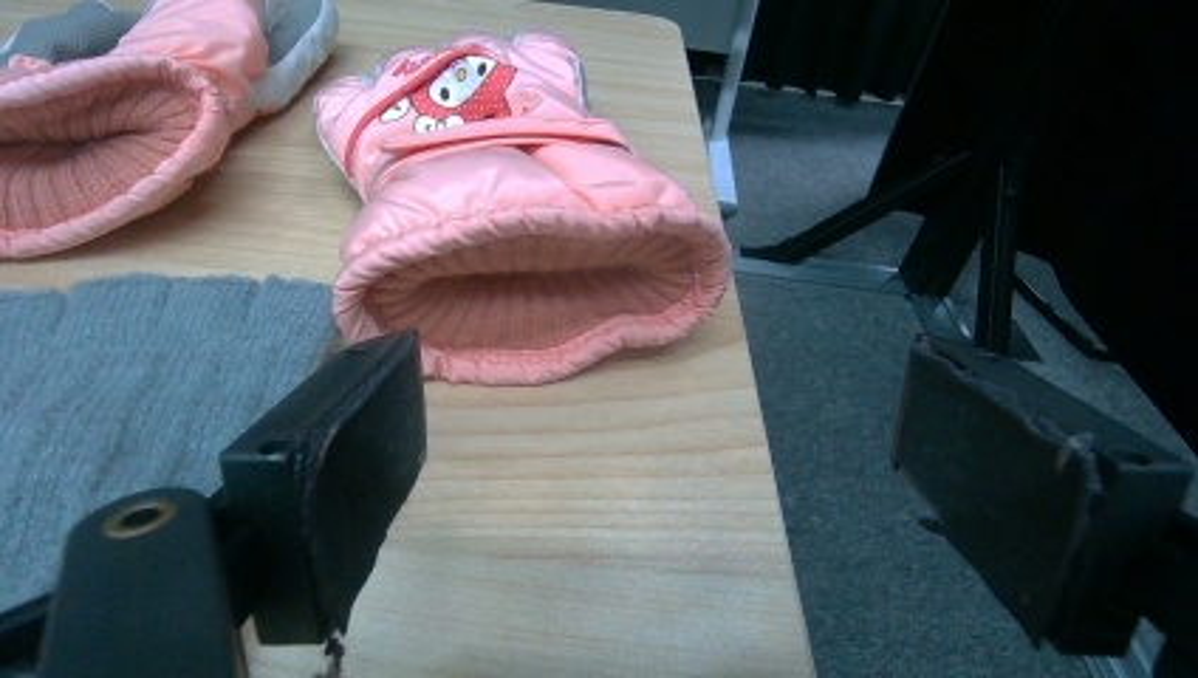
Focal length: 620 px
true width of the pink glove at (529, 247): 3.1 in
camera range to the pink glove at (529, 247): 5.4 in
